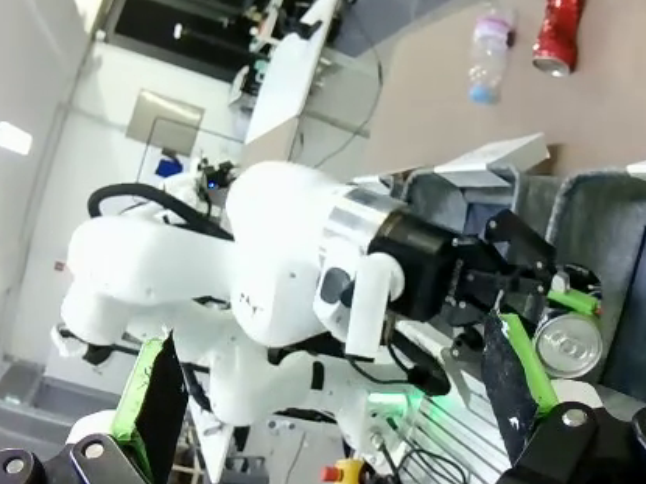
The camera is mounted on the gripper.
Q: How far from the camera would you say the surface at (162, 100) is?
A: approx. 525.2 cm
Q: Please tell me the depth of the red can at pixel (558, 28) as seen from the camera.
A: approx. 66.0 cm
Q: Could you estimate how far the surface at (537, 77) is from the camera?
A: approx. 74.4 cm
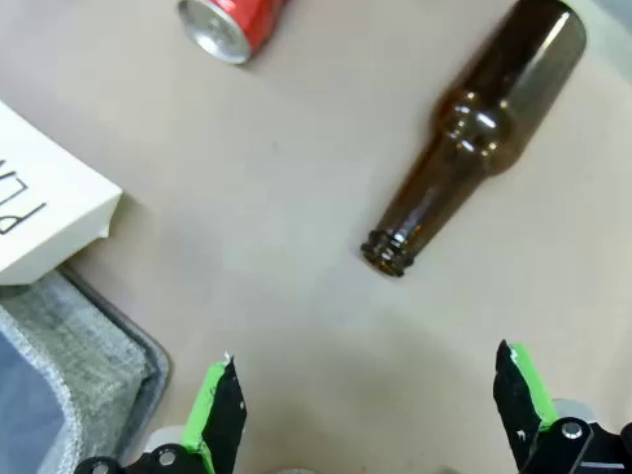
Q: How far from the camera would you say the surface at (522, 44) is?
A: approx. 22.7 cm
Q: Please tell me the depth of the surface at (578, 31) as seen from the camera.
A: approx. 23.5 cm
Q: Could you estimate how far the surface at (239, 186) is from the camera?
A: approx. 25.8 cm
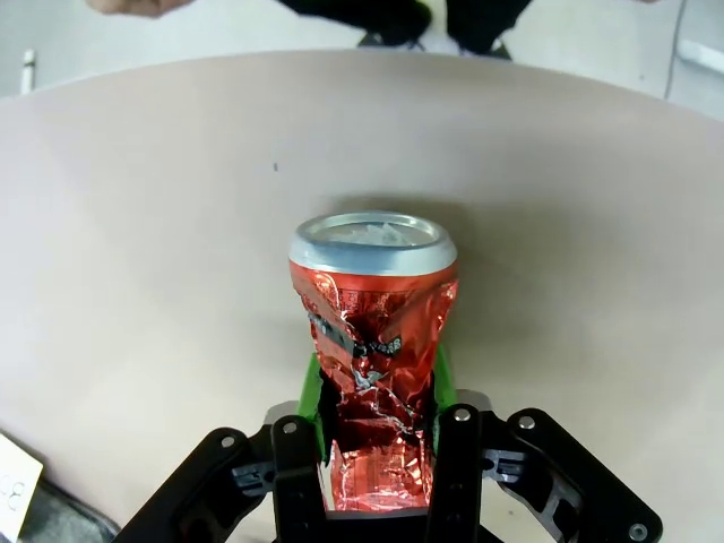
Q: How far from the camera would you say the can at pixel (373, 352) is?
A: approx. 12.4 cm
Q: Please tell me the depth of the surface at (671, 199) as seen from the camera.
A: approx. 12.6 cm
Q: Could you estimate how far the surface at (518, 55) is from the camera?
A: approx. 12.6 cm
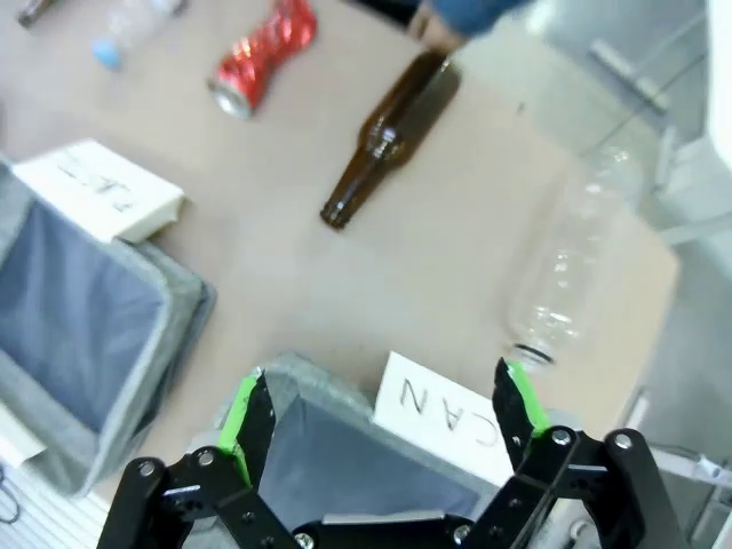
Q: How far from the camera would you say the red can at pixel (261, 54) is?
A: approx. 33.9 cm
Q: Please tell me the depth of the basket at pixel (326, 390) as seen from the camera.
A: approx. 27.8 cm
Q: Could you estimate how far the table at pixel (435, 287) is from the camera?
A: approx. 39.0 cm
